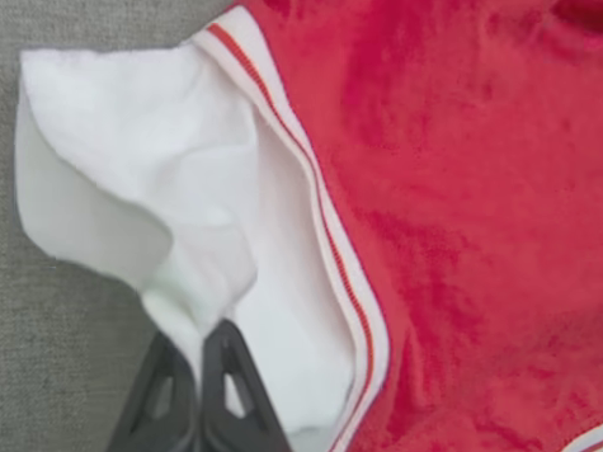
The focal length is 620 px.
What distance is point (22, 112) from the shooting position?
144 mm

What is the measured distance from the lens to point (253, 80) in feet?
0.55

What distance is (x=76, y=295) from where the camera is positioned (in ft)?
0.52

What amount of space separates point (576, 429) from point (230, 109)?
0.17 metres

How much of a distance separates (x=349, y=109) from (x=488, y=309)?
2.94 inches

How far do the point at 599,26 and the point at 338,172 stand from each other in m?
0.12

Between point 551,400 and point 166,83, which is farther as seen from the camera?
point 551,400

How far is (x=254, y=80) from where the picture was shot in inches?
6.63

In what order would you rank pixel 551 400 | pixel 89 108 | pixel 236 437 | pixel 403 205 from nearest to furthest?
pixel 236 437 → pixel 89 108 → pixel 403 205 → pixel 551 400

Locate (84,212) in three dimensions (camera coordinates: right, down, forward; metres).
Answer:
(-0.049, -0.004, 0.136)

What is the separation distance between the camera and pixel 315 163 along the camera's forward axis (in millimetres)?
170

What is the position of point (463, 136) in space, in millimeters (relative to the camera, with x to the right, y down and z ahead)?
(50, -28, 216)

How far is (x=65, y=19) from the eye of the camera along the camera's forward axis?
0.536ft

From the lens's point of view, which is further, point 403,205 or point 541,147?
point 541,147

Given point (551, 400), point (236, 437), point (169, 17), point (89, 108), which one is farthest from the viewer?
point (551, 400)

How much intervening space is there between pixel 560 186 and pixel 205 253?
0.17 m

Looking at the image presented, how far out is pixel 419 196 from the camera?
203 millimetres

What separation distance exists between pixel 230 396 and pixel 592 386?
0.652 ft

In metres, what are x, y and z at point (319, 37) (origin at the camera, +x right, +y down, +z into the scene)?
(0.004, -0.055, 0.194)

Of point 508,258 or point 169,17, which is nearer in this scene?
point 169,17

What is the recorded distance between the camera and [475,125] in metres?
0.22

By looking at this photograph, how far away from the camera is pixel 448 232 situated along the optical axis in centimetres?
20.2

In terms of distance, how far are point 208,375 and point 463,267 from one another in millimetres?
132
